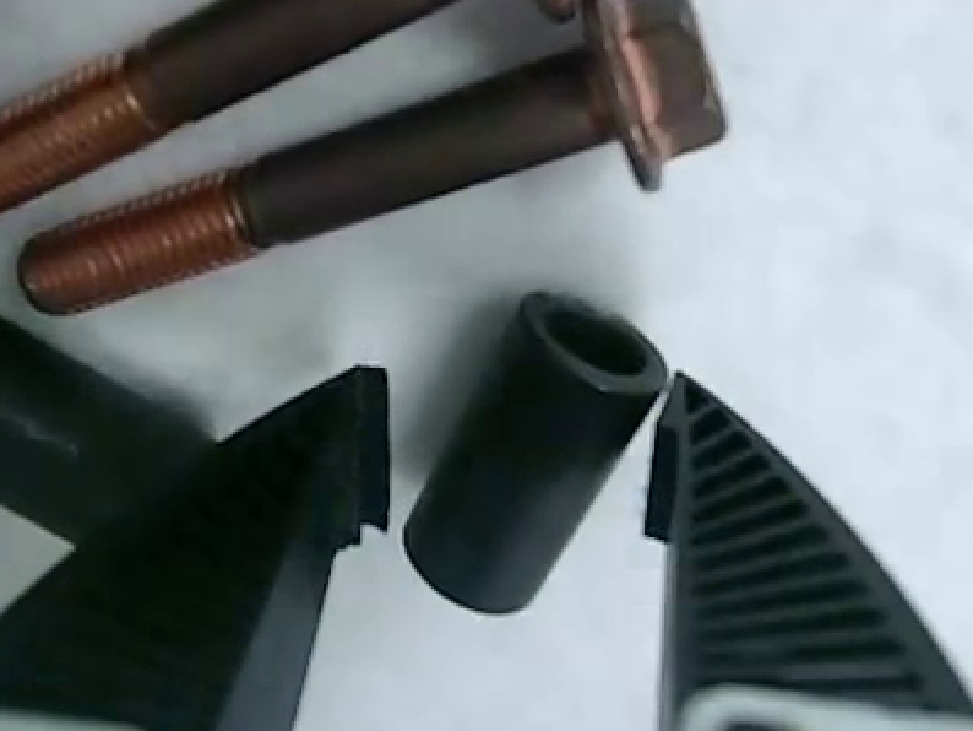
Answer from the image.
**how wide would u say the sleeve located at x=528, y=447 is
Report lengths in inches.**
0.6 inches

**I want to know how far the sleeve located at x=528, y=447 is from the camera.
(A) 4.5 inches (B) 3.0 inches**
A

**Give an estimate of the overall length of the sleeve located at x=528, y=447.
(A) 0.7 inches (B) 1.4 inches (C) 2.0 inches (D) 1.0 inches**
B

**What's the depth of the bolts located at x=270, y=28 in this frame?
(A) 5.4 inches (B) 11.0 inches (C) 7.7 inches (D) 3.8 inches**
D

